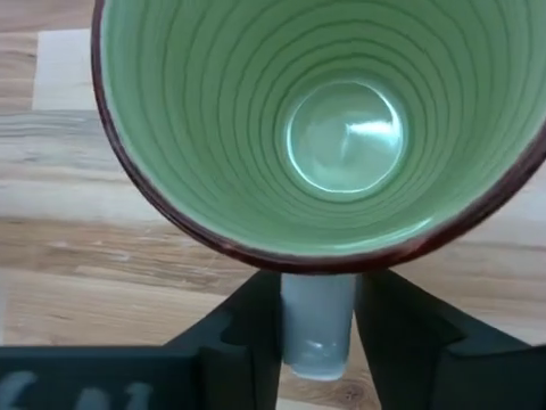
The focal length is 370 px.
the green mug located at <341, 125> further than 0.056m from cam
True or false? true
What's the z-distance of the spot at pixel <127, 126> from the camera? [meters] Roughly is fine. 0.08m
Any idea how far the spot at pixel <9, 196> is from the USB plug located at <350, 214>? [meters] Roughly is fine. can't see any USB plug
